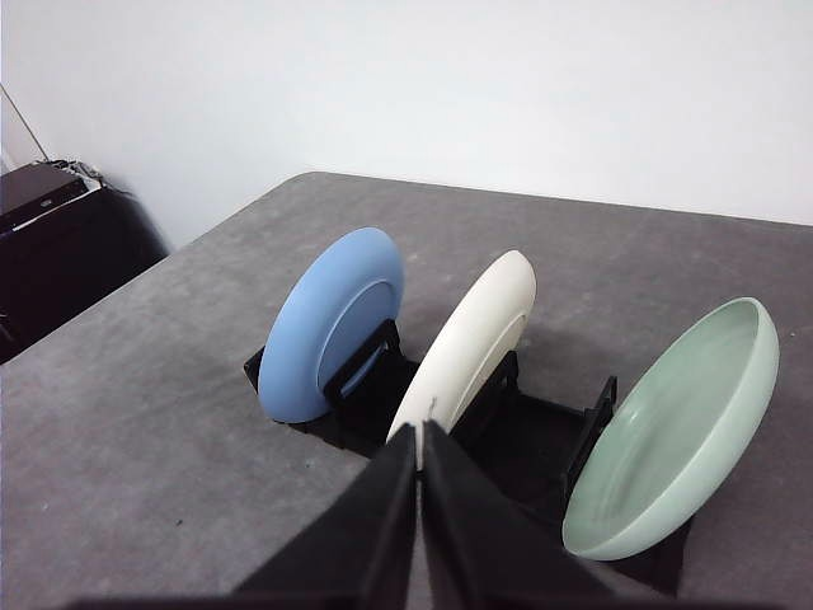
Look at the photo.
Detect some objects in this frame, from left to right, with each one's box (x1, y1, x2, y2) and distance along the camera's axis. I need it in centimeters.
- black box: [0, 164, 88, 231], 158.7 cm
- blue plate: [258, 227, 404, 423], 48.3 cm
- white plate: [387, 250, 536, 464], 37.1 cm
- white plate: [563, 299, 779, 560], 40.7 cm

